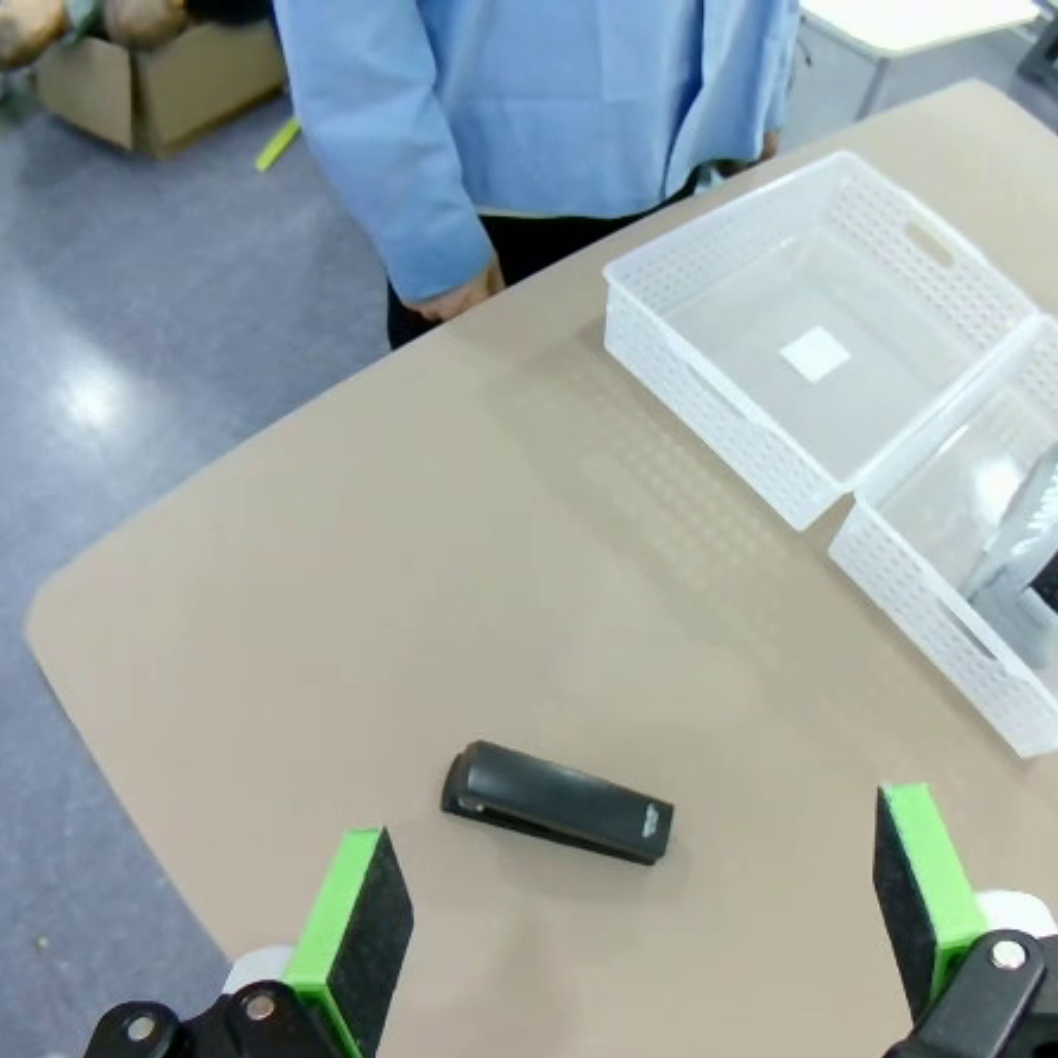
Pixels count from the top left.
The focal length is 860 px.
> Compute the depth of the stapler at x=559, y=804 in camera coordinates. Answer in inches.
16.3 inches.
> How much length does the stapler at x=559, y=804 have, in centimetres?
11.7 centimetres.
